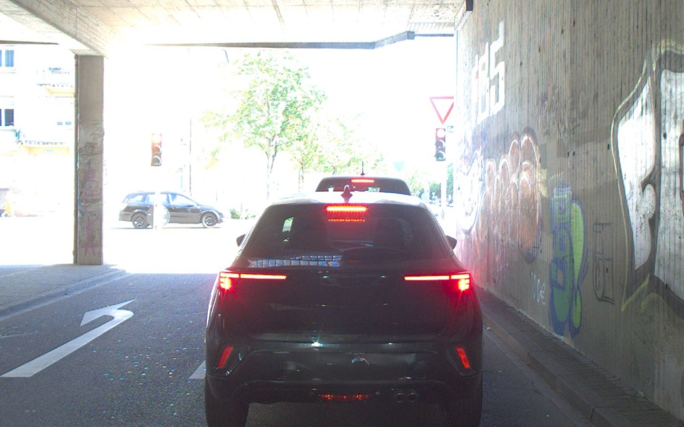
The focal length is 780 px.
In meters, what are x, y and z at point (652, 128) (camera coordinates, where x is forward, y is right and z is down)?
(5.65, 2.29, -0.60)

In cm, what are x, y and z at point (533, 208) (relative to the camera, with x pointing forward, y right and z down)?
(934, 232, -5)

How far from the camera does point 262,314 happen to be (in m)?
4.71

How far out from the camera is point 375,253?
465cm

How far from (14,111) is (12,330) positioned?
158 ft

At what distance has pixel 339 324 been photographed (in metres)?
4.52

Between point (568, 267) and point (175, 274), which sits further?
point (175, 274)

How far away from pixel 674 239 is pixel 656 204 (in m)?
0.39

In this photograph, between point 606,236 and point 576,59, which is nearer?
point 606,236

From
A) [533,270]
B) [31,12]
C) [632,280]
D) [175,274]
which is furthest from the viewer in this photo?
[175,274]

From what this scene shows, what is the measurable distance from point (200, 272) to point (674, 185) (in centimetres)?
1175

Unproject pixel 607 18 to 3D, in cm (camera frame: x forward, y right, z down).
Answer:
(658, 228, -160)

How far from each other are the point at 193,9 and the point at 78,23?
2037 millimetres

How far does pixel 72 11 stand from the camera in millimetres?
13956

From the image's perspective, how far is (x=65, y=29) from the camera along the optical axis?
13.6 meters

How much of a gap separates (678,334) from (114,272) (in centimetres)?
1149

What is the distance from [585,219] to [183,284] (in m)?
8.15

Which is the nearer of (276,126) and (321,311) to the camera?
(321,311)

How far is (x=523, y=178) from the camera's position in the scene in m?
9.93

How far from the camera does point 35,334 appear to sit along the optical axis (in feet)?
28.6

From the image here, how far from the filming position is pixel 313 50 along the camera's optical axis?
17.9 metres

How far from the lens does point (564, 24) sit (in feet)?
26.1

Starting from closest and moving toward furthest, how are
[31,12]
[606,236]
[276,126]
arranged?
[606,236] < [31,12] < [276,126]
